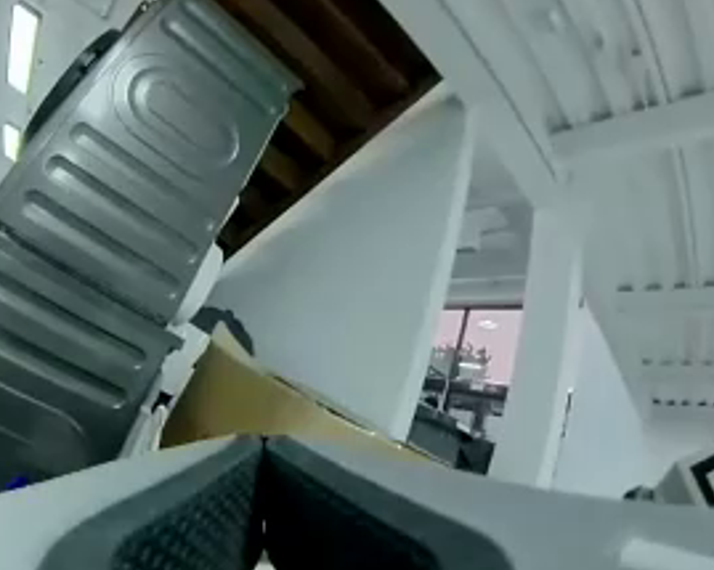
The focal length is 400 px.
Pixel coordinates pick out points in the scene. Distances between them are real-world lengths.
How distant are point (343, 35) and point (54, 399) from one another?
1.86 meters

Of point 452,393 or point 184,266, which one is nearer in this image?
point 184,266

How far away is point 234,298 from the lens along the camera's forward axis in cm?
242.6

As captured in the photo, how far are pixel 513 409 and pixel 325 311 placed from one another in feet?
3.46

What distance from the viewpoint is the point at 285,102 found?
1109mm

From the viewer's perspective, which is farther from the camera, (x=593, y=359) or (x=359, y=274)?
(x=593, y=359)

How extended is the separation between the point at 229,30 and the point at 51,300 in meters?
0.87

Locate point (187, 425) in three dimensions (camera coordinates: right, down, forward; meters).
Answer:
(-0.440, 0.390, 0.993)

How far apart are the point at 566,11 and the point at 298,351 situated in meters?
1.96

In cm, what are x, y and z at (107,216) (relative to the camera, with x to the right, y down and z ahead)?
(-52.5, -14.2, 73.3)

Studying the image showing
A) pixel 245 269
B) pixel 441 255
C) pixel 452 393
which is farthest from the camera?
pixel 452 393

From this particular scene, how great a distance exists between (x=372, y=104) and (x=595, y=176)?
1.48m

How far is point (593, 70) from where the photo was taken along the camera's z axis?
1.76 metres

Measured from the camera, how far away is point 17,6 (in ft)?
5.24

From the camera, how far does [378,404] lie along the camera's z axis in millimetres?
1418

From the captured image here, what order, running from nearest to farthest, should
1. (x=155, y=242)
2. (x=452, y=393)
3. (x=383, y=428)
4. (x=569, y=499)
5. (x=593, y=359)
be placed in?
(x=569, y=499) → (x=155, y=242) → (x=383, y=428) → (x=593, y=359) → (x=452, y=393)

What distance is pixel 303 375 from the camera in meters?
1.71

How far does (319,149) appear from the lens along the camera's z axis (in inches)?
82.95

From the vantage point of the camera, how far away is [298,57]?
1720mm

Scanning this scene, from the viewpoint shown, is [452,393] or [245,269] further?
[452,393]

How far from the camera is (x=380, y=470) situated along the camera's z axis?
9.6 centimetres

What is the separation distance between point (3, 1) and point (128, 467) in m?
3.72

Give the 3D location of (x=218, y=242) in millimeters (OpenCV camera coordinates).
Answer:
(-883, -270, 2465)
